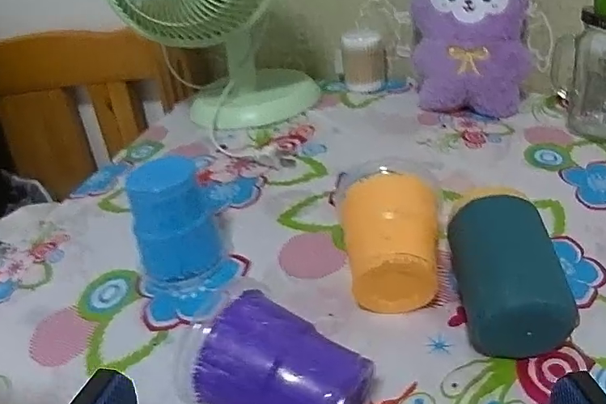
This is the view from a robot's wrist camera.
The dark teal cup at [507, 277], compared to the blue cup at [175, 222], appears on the right side in the image.
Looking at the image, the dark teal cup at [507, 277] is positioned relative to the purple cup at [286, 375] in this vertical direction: up.
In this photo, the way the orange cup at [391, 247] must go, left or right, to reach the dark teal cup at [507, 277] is right.
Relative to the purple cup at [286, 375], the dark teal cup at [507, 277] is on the right in the image.
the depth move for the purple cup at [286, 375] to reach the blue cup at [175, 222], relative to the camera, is farther
